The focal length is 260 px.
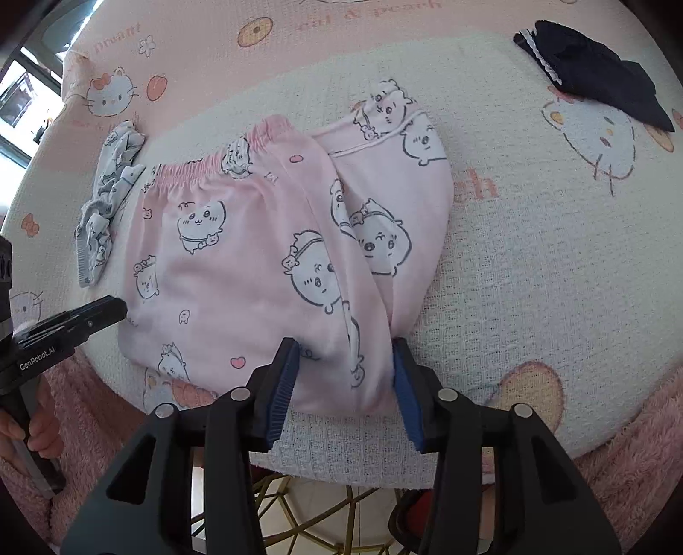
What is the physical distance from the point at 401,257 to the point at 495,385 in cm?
7.7

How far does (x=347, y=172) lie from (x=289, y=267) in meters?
0.061

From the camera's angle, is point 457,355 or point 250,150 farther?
point 250,150

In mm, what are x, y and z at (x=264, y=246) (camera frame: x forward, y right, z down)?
(137, -41, -19)

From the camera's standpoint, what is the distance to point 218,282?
14.3 cm

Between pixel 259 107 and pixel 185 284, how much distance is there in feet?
0.632

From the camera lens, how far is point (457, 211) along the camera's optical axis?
0.428 ft

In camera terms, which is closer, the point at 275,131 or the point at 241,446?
the point at 241,446

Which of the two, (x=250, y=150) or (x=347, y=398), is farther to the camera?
(x=250, y=150)

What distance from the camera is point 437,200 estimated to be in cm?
11.8

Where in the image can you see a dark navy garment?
(598,77)

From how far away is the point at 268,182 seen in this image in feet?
0.479

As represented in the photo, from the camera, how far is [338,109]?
7.00 inches

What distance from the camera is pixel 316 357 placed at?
11.4 cm

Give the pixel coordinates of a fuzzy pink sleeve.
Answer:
(632, 431)

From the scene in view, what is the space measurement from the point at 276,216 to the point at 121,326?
18.3 cm

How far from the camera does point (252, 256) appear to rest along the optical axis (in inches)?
5.42

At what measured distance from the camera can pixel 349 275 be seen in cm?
11.3

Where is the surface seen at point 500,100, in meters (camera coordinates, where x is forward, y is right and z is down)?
(0.135, 0.120, -0.136)
